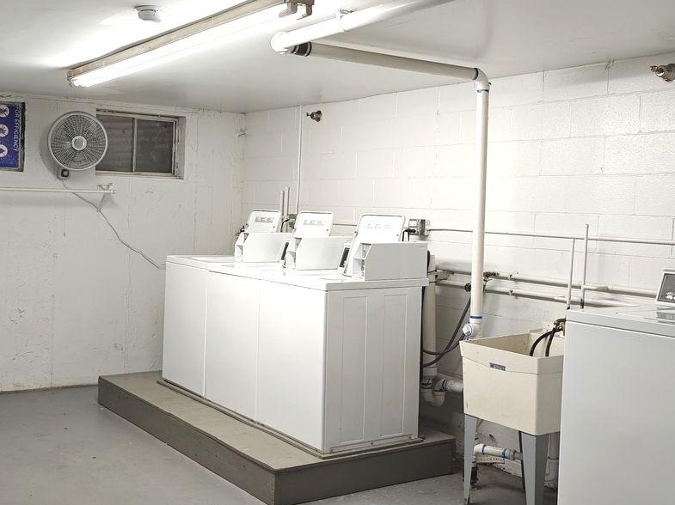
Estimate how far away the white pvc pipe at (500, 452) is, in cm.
432.2
